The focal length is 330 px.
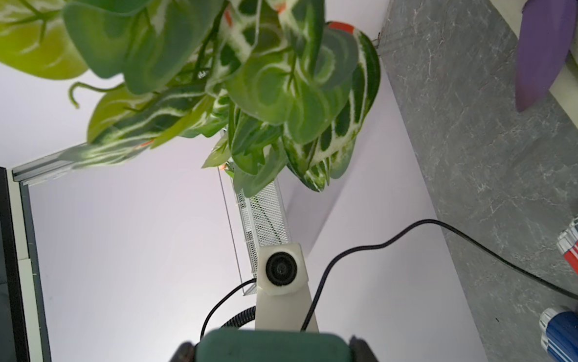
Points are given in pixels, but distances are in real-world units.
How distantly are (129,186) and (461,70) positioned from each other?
738 mm

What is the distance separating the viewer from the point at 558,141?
308 mm

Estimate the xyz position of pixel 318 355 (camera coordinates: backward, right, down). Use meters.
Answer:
(-0.086, 0.007, 0.042)

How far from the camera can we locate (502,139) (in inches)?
15.32

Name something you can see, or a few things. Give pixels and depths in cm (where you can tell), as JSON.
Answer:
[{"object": "thin black cable", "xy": [434, 221]}, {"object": "purple trowel", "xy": [548, 30], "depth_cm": 26.3}]

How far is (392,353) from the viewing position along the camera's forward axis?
27.78 inches

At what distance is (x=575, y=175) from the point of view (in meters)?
0.302

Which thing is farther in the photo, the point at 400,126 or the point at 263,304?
the point at 400,126

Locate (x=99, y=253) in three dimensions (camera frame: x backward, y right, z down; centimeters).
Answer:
(-79.2, -47.5, 16.8)

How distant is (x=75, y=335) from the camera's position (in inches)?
30.53

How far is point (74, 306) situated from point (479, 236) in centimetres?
88.8

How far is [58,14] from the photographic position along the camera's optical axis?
0.346 feet

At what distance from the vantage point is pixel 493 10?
0.339m

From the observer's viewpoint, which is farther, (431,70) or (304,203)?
(304,203)

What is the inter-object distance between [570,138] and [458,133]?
7.53 inches

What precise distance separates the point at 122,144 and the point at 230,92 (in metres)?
0.045

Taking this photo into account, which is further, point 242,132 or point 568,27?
point 568,27

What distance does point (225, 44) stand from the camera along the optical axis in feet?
0.317
